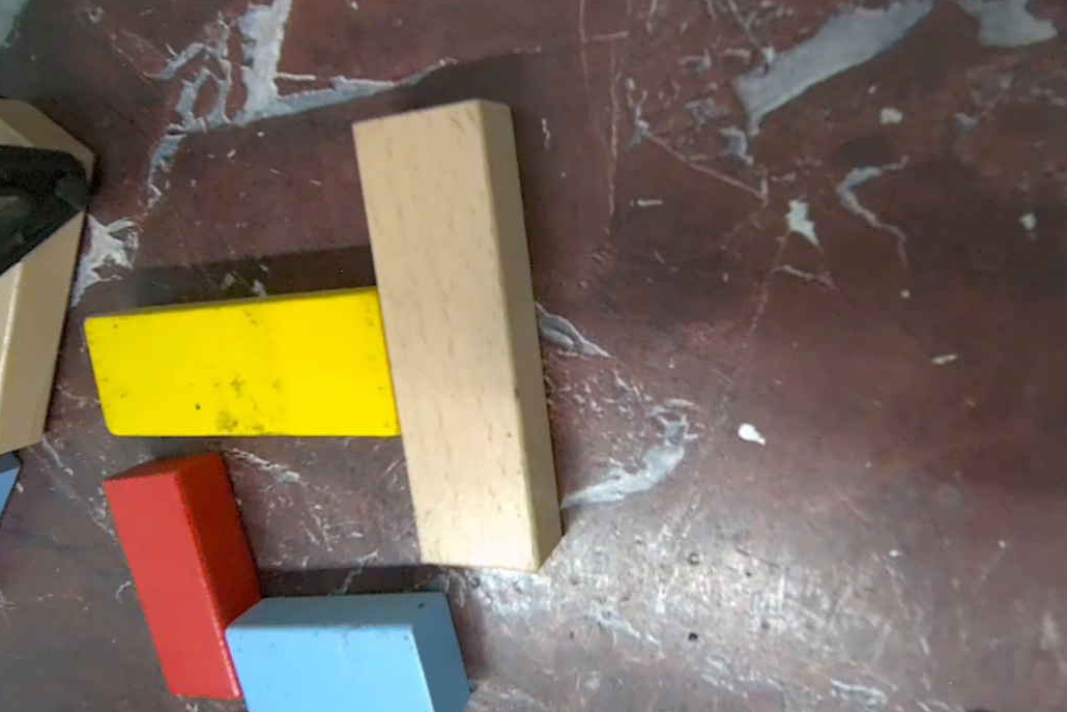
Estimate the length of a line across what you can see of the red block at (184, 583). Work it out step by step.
Real size ≈ 3.2 cm
Edge pixels: (139, 597), (253, 563)
Size in pixels = √((253 − 139)² + (597 − 563)²) = 119 px
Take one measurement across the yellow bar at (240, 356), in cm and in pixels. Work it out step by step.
Real size ≈ 3.0 cm
Edge pixels: (236, 302), (246, 435)
Size in pixels = √((246 − 236)² + (435 − 302)²) = 133 px
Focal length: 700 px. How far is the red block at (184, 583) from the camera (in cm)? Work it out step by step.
Depth = focal length × real size ÷ size in pixels = 700 × 3.2 ÷ 119 = 18.8 cm
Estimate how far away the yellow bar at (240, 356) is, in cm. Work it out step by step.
Depth = focal length × real size ÷ size in pixels = 700 × 3.0 ÷ 133 = 15.8 cm
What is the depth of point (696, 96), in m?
0.131
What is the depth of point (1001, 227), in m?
0.119
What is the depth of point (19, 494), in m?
0.227
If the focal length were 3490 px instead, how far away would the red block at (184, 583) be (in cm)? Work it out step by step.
Depth = focal length × real size ÷ size in pixels = 3490 × 3.2 ÷ 119 = 93.8 cm
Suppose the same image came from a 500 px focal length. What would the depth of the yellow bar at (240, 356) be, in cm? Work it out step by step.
Depth = focal length × real size ÷ size in pixels = 500 × 3.0 ÷ 133 = 11.3 cm
